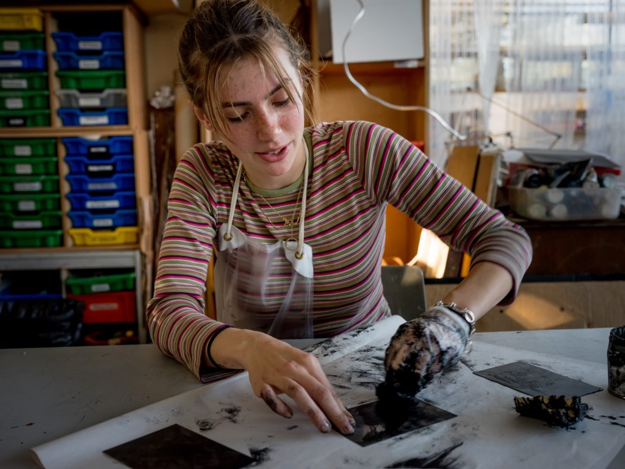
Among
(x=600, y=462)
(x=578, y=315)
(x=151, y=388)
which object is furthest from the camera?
(x=578, y=315)

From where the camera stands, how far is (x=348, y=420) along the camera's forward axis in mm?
662

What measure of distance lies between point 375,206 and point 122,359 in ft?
1.89

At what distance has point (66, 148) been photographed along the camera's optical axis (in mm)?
2627

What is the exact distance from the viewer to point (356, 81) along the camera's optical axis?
2559mm

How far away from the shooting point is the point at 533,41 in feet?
8.35

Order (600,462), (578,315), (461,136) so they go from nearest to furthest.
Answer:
(600,462)
(578,315)
(461,136)

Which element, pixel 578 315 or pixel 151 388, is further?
pixel 578 315

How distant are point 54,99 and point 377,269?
2051mm

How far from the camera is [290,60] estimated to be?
1.05 m

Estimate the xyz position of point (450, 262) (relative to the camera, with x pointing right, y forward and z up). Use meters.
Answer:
(0.54, 2.14, -0.11)

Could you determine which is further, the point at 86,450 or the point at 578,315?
the point at 578,315

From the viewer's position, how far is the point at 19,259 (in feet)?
8.58

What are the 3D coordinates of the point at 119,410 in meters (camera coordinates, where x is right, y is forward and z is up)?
(-0.27, 0.77, -0.24)

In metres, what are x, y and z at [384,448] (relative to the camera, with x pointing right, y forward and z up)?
(0.08, 0.62, -0.24)

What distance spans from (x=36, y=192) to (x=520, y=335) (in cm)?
241

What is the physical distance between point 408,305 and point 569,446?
0.75 meters

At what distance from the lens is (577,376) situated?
2.67 feet

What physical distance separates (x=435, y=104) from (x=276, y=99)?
181 centimetres

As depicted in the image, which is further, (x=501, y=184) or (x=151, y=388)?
(x=501, y=184)

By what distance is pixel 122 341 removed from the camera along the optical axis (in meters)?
2.70

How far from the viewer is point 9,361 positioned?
97cm

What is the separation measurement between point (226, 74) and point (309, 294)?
1.51 ft
